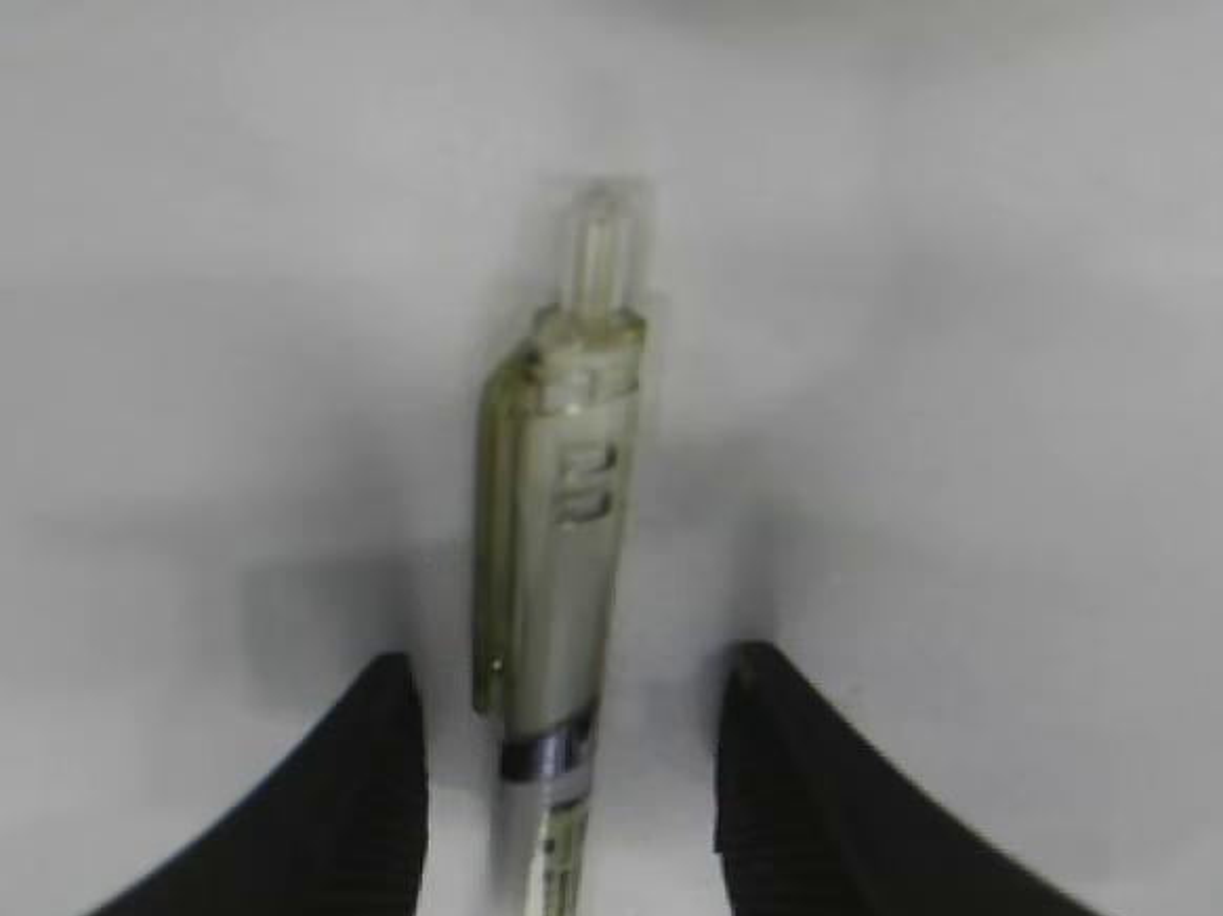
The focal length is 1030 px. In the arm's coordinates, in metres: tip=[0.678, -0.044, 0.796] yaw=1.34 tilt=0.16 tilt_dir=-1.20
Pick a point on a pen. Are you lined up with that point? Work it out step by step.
Pen: pixel (555, 631)
Spot straight below the gripper: (566, 680)
Gap right in the image ≈ 0.000 m
Gap up in the image ≈ 0.014 m
Image right, in the arm's axes = (cos(yaw), sin(yaw)) = (cos(1.34), sin(1.34)) = (0.229, 0.973)
Image up, in the arm's axes = (-sin(yaw), cos(yaw)) = (-0.973, 0.229)
Move = gap right × image right + gap up × image up = 0.000 × (0.229, 0.973) + 0.014 × (-0.973, 0.229) = (-0.014, 0.003) m
Target = tip + move = (0.678, -0.044) + (-0.014, 0.003) = (0.664, -0.041) m
Distance to move = √((-0.014)² + 0.003²) = 0.014 m
Lined up (within 0.02 m)? 0.014 < 0.02, so yes
